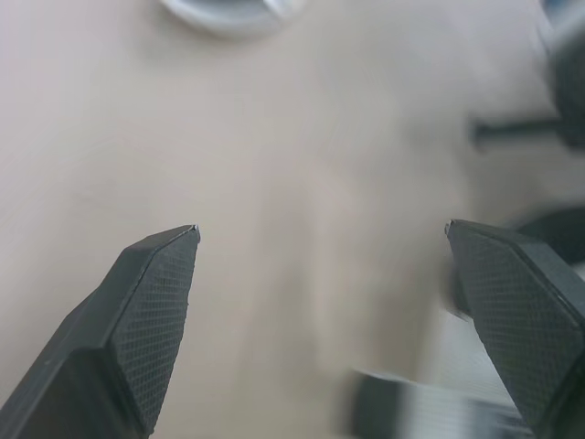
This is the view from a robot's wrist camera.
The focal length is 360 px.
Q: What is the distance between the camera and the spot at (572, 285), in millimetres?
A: 63 millimetres.
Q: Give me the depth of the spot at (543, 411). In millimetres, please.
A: 64 millimetres.
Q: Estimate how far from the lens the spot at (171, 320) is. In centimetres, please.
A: 7.9 centimetres.
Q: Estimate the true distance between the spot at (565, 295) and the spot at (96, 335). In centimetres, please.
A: 7.8 centimetres.
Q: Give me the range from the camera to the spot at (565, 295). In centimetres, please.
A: 6.0 centimetres.
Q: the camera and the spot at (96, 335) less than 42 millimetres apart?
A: No.
